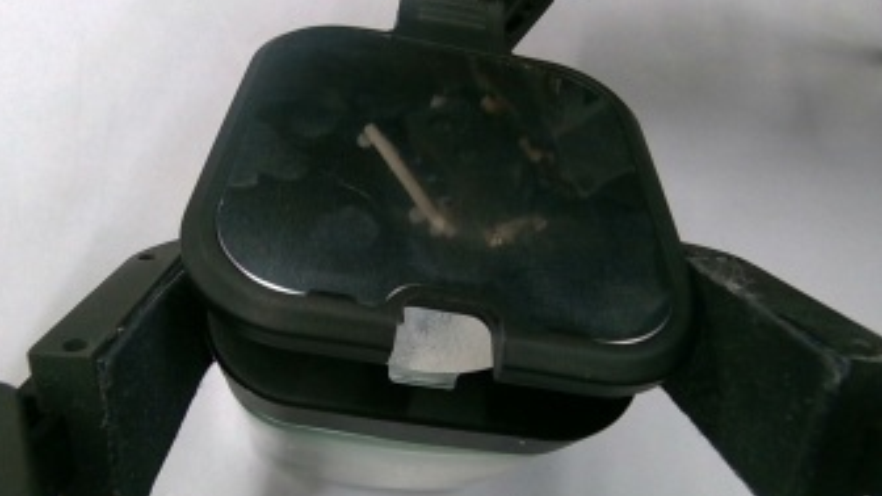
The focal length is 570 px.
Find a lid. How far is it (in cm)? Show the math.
Position in the image: (429, 182)
Edges: (205, 171), (675, 243)
Apparent span = √((675 − 205)² + (243 − 171)²) = 475 px
Physical span ≈ 7.1 cm
Depth = focal length × physical span / apparent span = 570 × 7.1 / 475 = 8.5 cm
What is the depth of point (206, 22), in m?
0.234
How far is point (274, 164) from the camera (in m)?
0.085
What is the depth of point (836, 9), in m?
0.277
